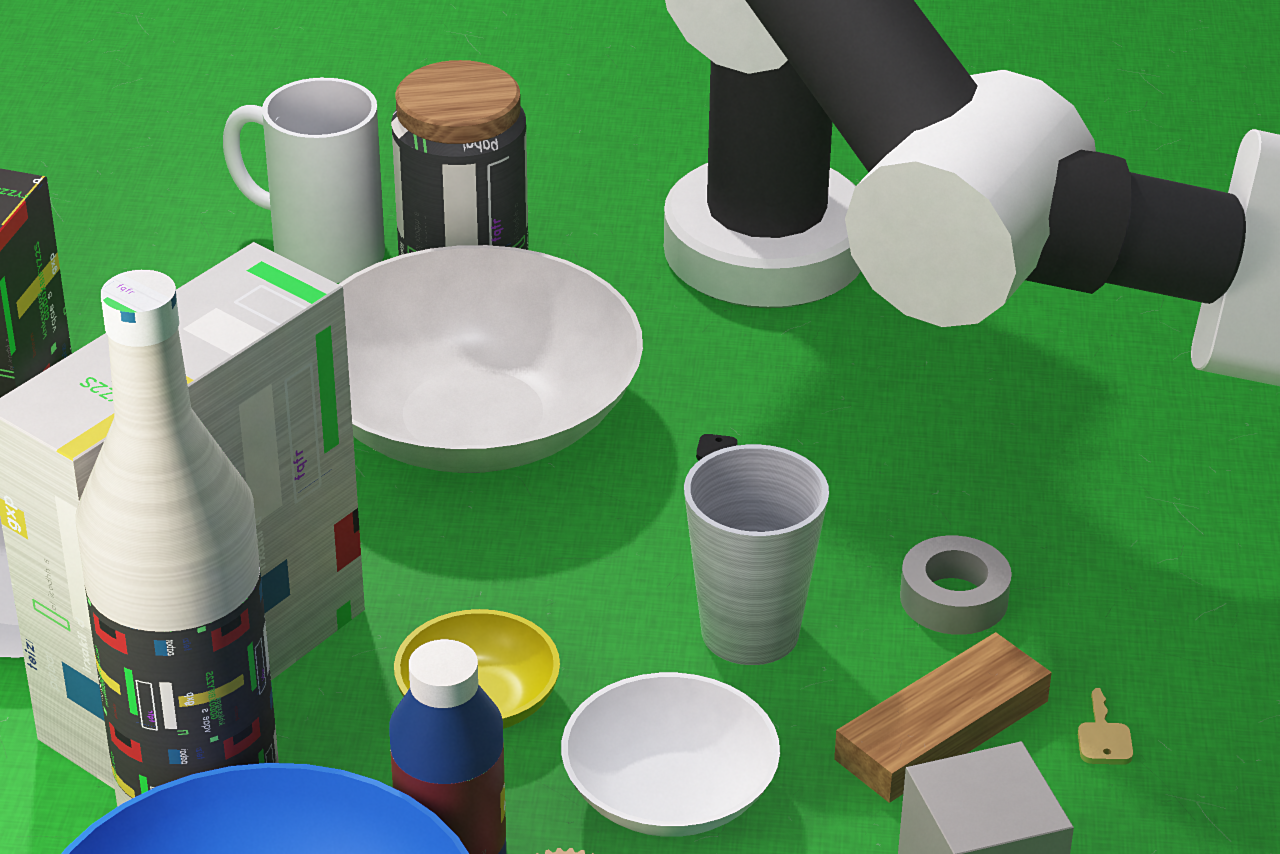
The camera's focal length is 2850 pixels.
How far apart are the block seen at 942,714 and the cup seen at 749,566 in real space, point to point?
About 0.12 m.
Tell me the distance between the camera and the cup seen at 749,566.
About 1.38 m.
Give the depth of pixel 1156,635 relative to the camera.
About 1.45 m.
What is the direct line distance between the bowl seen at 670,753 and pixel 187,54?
About 0.73 m.
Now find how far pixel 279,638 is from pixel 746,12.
About 0.43 m.
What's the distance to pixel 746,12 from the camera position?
About 1.56 m.
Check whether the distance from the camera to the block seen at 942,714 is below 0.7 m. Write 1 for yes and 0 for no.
0
